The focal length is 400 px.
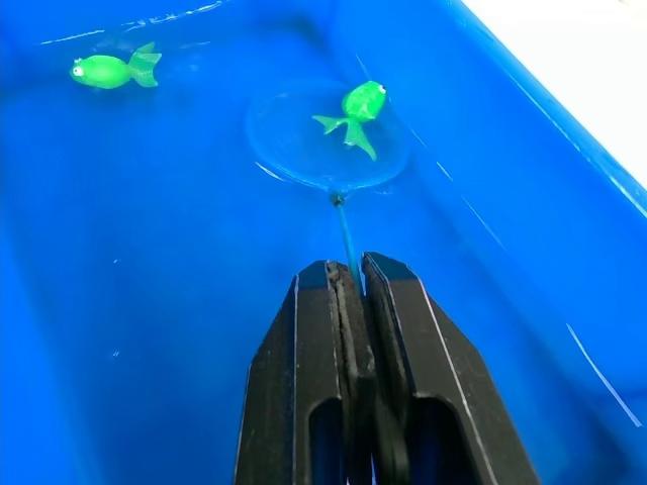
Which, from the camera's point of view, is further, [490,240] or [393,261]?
[490,240]

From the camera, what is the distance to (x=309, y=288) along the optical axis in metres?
0.075

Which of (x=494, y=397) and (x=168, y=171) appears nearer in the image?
(x=494, y=397)

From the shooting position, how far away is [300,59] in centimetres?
20.0

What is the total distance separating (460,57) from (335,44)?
7.8 centimetres

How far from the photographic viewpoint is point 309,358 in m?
0.060

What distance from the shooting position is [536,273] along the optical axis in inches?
5.91

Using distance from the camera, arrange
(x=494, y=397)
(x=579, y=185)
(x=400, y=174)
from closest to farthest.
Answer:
(x=494, y=397)
(x=579, y=185)
(x=400, y=174)

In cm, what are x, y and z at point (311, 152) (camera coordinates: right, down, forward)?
(-0.5, -3.7, 16.7)

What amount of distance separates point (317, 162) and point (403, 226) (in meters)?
0.045

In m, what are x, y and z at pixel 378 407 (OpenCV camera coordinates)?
(0.009, 0.026, 0.061)

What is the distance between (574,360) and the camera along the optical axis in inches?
5.62

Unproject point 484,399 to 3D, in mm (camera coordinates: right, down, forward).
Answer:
(24, 23, 57)

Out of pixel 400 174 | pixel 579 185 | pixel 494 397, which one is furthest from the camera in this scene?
pixel 400 174

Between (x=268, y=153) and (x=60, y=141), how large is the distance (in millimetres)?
85

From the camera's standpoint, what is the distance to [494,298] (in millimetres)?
155

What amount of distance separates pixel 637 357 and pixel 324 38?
193 millimetres

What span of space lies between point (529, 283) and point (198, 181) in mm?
137

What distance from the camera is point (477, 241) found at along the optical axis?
0.539ft

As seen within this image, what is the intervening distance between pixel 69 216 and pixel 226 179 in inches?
2.33

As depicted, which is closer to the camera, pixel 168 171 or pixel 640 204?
pixel 640 204

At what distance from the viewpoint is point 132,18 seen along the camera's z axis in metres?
0.181

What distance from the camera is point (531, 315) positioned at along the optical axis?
5.94 inches
